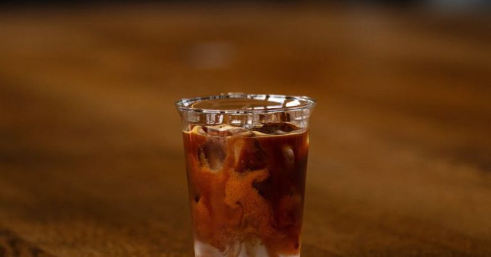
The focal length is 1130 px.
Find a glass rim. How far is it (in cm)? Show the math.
Location: (191, 100)
Opposite edges: (174, 103), (316, 102)
Span in pixels = sqrt((316 - 174)^2 + (103 - 102)^2) = 142 px
Actual span ≈ 8.7 cm
Distance = focal length * actual span / span in pixels = 1130 * 8.7 / 142 = 69.2 cm
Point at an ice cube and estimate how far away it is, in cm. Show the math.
Location: (224, 130)
Opposite edges: (204, 130), (249, 131)
Span in pixels = sqrt((249 - 204)^2 + (131 - 130)^2) = 45 px
Actual span ≈ 2.6 cm
Distance = focal length * actual span / span in pixels = 1130 * 2.6 / 45 = 65.3 cm
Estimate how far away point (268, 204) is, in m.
0.66
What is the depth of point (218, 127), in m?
0.66
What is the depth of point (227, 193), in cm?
66.5
